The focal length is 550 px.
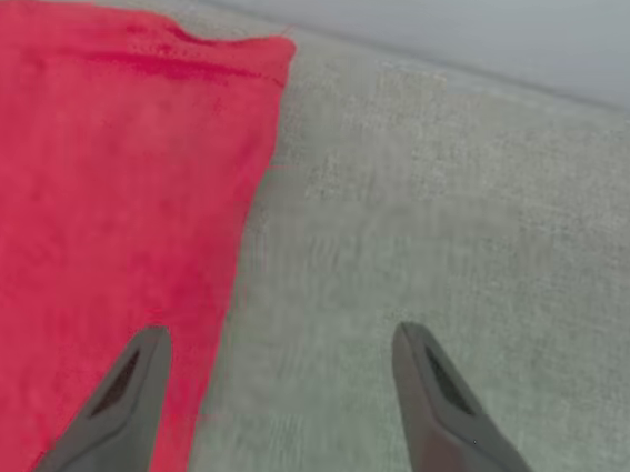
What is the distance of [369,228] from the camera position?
0.183m

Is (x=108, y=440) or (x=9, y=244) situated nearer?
(x=108, y=440)

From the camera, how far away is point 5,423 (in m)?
0.151

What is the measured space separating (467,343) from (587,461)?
0.051 meters

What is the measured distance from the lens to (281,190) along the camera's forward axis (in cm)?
18.2

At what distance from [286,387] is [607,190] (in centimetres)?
13.3

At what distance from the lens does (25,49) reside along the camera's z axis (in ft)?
0.607

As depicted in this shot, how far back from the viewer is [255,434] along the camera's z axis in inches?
6.29

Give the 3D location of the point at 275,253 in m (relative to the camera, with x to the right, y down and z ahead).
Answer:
(-0.013, 0.006, 0.176)

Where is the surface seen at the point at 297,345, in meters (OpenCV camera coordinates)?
(-0.006, 0.034, 0.169)

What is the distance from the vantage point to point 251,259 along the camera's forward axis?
0.571 feet

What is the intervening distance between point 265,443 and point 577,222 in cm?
12.8

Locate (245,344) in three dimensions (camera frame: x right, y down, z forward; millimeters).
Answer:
(-22, 33, 166)

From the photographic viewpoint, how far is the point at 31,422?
0.152 m

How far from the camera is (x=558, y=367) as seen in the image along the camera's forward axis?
18.0 centimetres

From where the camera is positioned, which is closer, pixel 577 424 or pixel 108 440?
pixel 108 440

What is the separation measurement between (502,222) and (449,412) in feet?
0.388

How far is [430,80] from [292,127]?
5.8cm

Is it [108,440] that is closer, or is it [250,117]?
[108,440]

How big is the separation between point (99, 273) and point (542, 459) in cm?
14.8

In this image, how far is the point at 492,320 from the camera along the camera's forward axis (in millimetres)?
180
